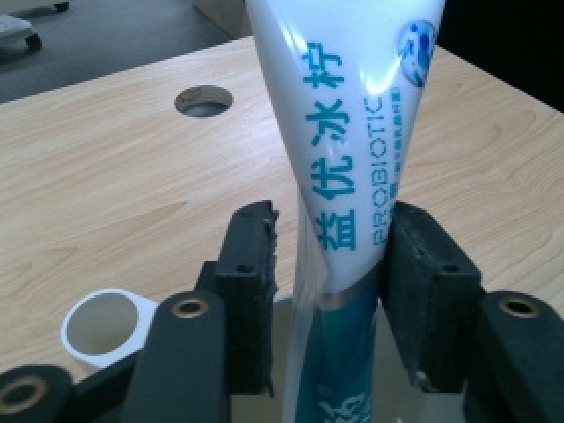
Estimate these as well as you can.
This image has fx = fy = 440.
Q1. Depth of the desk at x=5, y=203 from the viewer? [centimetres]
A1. Its depth is about 28.6 cm.

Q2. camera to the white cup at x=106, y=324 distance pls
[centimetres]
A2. I'd say 12.9 cm.

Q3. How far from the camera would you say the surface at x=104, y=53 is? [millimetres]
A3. The camera is 1601 mm from the surface at x=104, y=53.

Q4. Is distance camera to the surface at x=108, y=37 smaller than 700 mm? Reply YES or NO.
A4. NO.

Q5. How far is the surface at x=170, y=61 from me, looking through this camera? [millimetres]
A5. It's about 415 mm away.

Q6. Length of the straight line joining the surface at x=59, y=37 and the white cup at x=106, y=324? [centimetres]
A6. I'd say 189.0 cm.

